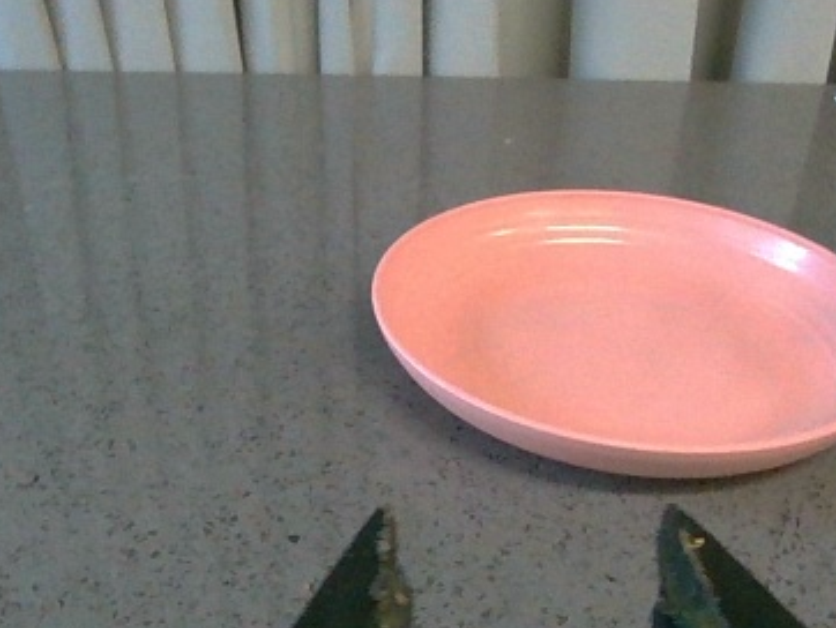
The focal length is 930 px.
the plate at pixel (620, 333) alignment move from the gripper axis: 7 centimeters to the right / 12 centimeters down
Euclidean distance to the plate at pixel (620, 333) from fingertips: 28 centimeters
